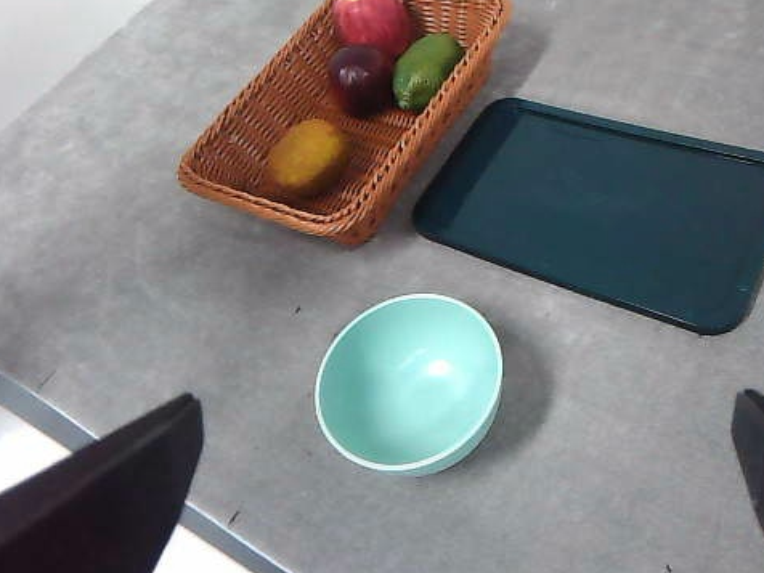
Say whether the arm needs to shift left or right to align with the dark tray at (609, 211).
Right
does the bowl at (410, 382) fall within 30 centimetres of gripper tips
True or false?
False
Please estimate how far the dark tray at (609, 211) lies ahead of the gripper tips along its pointing axis.
42.2 centimetres
